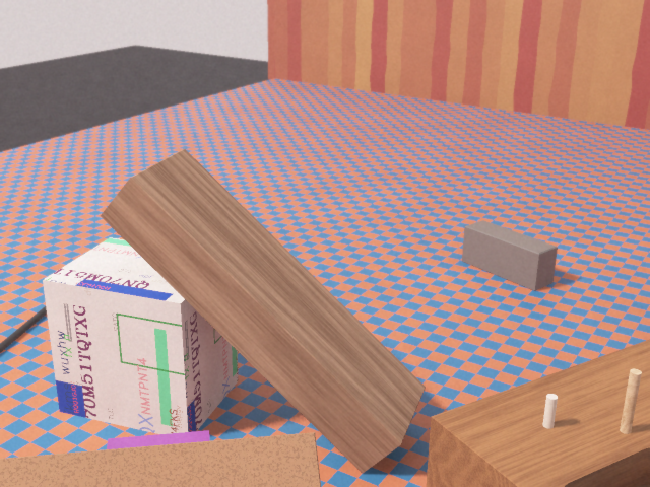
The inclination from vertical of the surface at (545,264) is 0°.
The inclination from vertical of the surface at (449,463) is 0°.
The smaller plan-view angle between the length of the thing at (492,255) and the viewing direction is 40°.
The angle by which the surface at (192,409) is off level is 90°.
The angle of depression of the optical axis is 22°.
